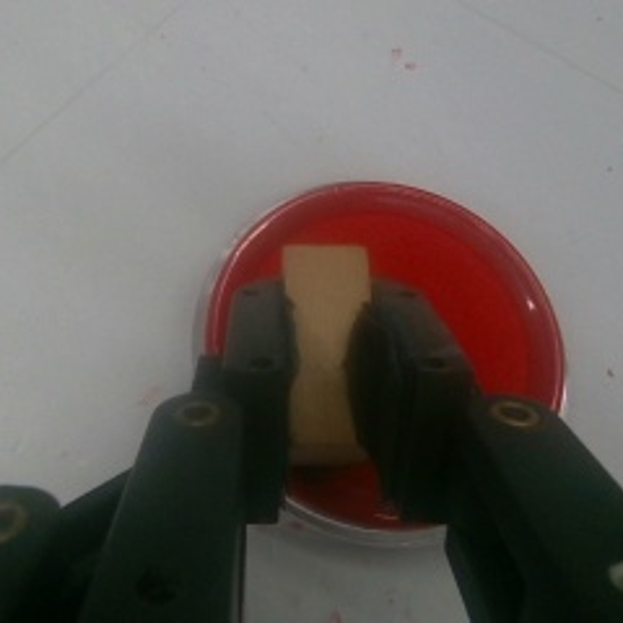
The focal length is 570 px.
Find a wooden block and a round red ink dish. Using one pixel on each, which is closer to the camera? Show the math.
Wooden block: pixel (325, 271), depth ~ 9.6 cm
Round red ink dish: pixel (437, 250), depth ~ 12.7 cm
Depths: 9.6 < 12.7
Answer: wooden block
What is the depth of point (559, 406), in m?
0.116
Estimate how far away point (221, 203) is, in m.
0.143
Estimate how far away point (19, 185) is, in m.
0.140
